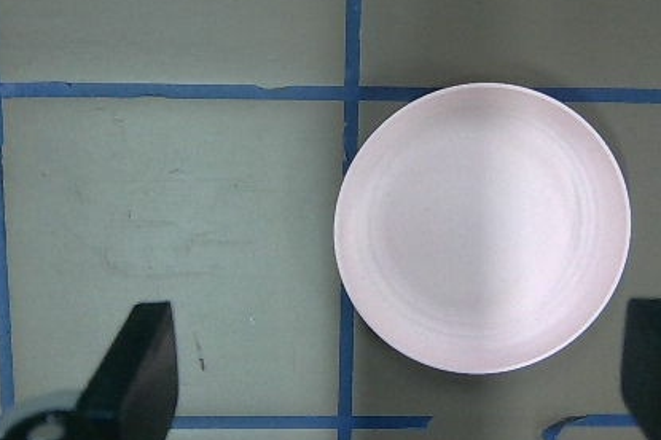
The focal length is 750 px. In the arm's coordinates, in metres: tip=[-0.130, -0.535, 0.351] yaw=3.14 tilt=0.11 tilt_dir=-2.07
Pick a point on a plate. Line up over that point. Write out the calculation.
Plate: at (484, 220)
Where the gripper would land: (346, 139)
Gap right in the picture ~ 0.095 m
Gap up in the picture ~ -0.058 m
Picture right, in the arm's axes = (cos(yaw), sin(yaw)) = (cos(3.14), sin(3.14)) = (-1.000, 0.002)
Picture up, in the arm's axes = (-sin(yaw), cos(yaw)) = (-0.002, -1.000)
Move = gap right * picture right + gap up * picture up = 0.095 * (-1.000, 0.002) + (-0.058) * (-0.002, -1.000) = (-0.095, 0.058) m
New position = tip + move = (-0.130, -0.535) + (-0.095, 0.058) = (-0.225, -0.477) m
Distance to move = sqrt((-0.095)**2 + 0.058**2) = 0.111 m
Lined up to begin with (within 0.02 m)? 0.111 >= 0.02, so no
